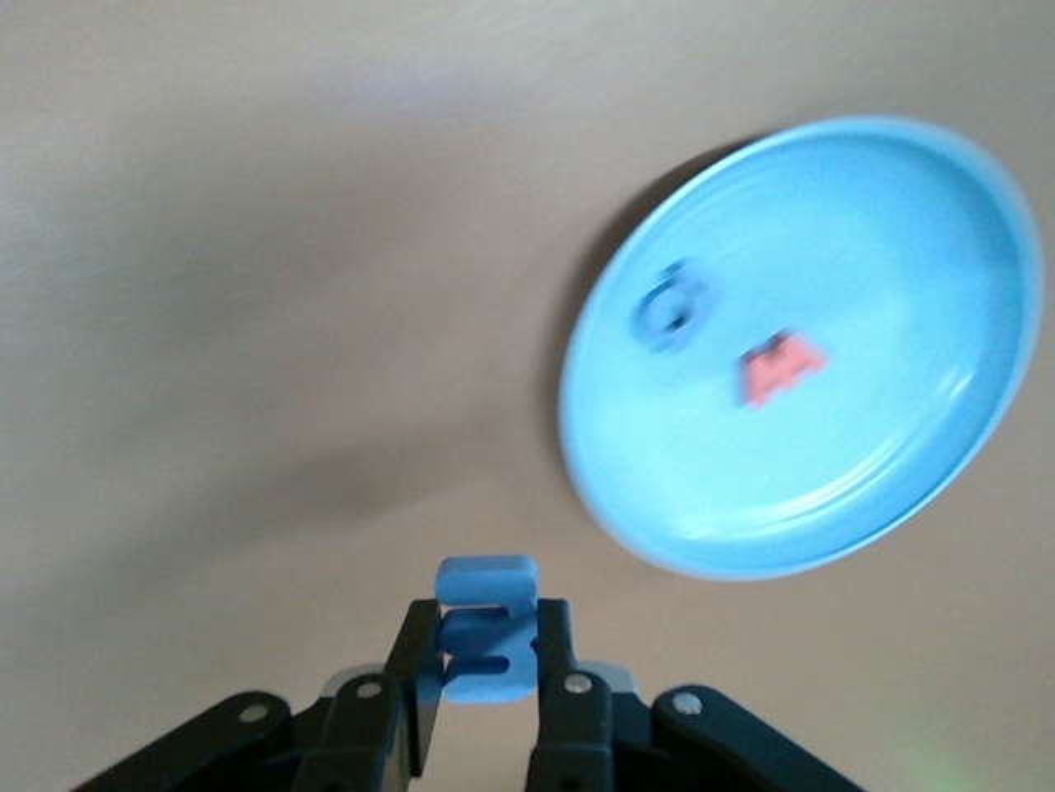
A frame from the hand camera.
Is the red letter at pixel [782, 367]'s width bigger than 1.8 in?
No.
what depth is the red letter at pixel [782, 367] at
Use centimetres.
Depth: 26.6 cm.
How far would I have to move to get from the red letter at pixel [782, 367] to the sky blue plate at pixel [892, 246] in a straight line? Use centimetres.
Roughly 6.3 cm.
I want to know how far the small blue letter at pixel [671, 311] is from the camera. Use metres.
It's about 0.251 m away.
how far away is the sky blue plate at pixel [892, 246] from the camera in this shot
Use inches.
That's 10.0 in.
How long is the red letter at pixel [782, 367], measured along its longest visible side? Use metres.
It's 0.033 m long.
